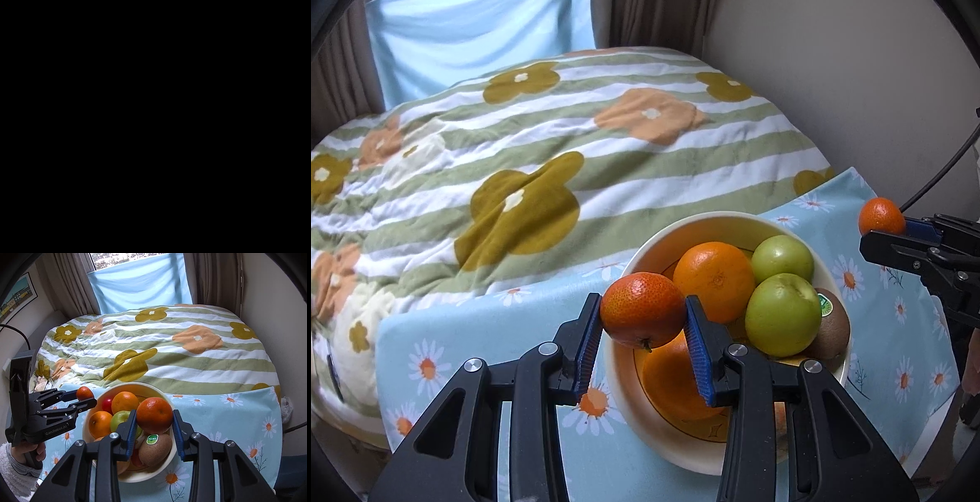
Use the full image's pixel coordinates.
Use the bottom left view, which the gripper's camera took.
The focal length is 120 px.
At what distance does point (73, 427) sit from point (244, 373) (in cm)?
60.6

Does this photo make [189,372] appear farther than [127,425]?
Yes

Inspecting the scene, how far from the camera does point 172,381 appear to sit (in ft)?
1.617

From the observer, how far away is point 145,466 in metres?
0.169

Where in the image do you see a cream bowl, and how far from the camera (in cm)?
(168,460), 15.6 cm

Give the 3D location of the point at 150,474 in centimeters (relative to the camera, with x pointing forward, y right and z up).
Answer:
(14.8, -0.6, -14.5)

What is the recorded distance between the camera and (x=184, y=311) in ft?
2.549

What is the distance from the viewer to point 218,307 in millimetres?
830

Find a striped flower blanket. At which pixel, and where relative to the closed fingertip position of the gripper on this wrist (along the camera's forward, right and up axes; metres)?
(154,349), offset (0.461, -0.002, 0.215)

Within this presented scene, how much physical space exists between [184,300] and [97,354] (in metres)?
1.119

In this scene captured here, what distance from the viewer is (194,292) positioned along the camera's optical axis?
34.81 inches

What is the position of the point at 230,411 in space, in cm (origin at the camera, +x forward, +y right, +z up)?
(20.7, 16.3, -6.0)

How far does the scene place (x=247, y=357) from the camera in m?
0.451

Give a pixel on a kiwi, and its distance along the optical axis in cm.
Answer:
(155, 449), 15.7 cm

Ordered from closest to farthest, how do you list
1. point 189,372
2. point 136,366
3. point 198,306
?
point 189,372 < point 136,366 < point 198,306

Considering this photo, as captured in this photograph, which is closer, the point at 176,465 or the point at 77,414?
the point at 77,414

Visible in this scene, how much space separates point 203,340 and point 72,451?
0.677 metres

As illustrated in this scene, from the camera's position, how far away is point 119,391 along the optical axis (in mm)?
254

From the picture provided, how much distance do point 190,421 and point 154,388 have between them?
0.322 ft

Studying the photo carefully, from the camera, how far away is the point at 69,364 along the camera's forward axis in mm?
747

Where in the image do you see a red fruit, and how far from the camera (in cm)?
(107, 404), 23.5 cm
